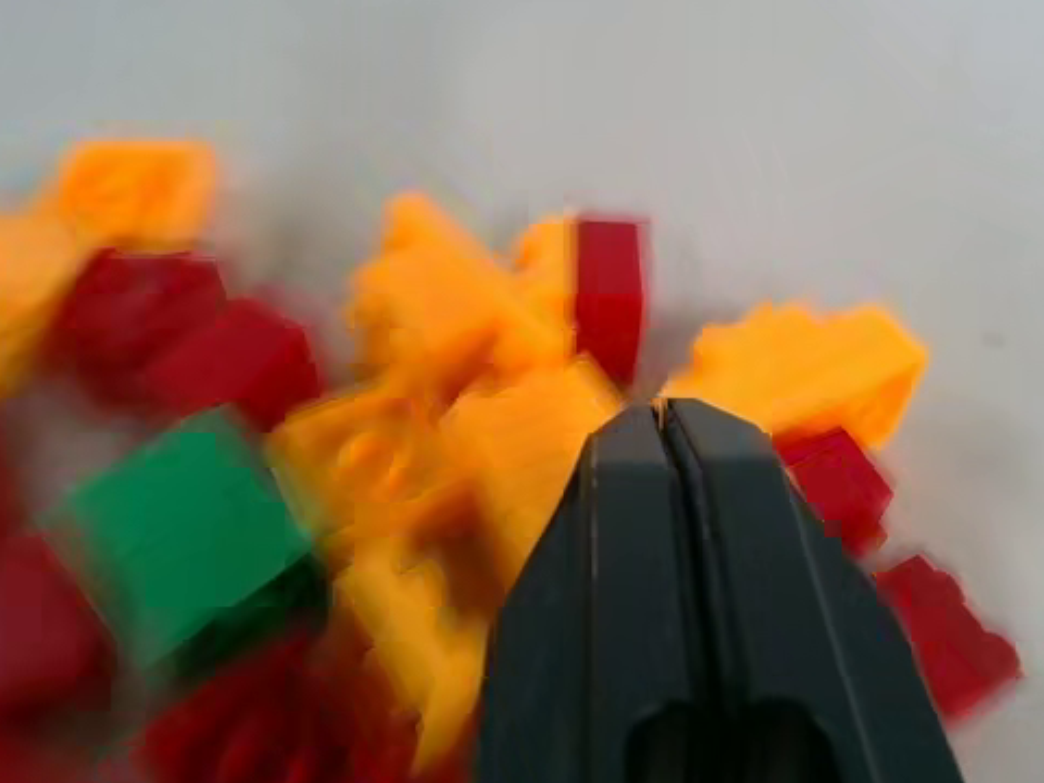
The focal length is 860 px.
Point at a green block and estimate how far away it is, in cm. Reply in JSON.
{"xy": [201, 564], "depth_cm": 12.3}
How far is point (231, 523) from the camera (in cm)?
12.7
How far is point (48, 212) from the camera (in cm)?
17.5
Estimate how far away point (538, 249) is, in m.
0.171
